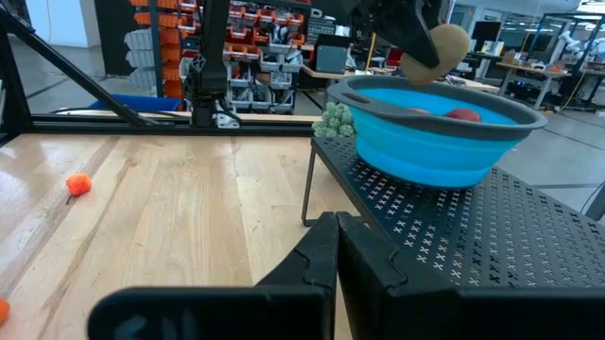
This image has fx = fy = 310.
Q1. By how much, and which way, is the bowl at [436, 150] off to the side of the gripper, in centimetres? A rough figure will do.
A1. right: 10

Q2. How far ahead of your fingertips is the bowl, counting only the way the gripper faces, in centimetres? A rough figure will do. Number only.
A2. 15

